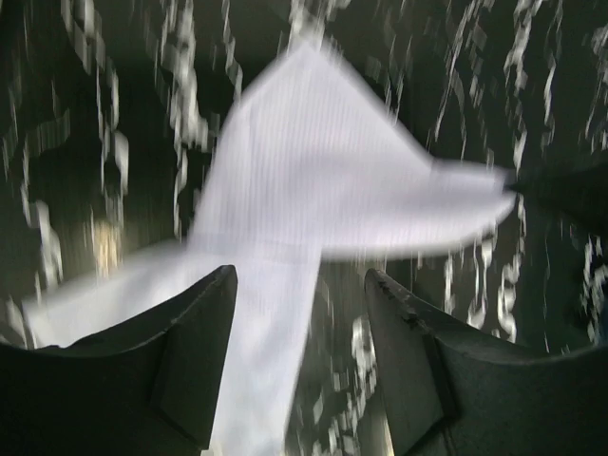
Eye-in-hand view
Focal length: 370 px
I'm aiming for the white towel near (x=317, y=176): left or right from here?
right
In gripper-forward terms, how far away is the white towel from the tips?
14.9 cm
